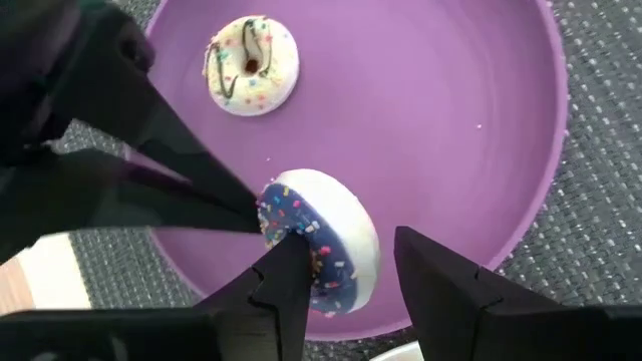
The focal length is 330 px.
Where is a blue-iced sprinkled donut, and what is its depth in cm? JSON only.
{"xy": [308, 206], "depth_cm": 8.8}
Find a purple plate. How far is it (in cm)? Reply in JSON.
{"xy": [422, 113], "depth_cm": 14.4}
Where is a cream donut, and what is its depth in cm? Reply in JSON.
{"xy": [251, 69], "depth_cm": 15.7}
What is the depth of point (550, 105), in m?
0.12
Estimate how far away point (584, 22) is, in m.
0.13
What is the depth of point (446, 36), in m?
0.14
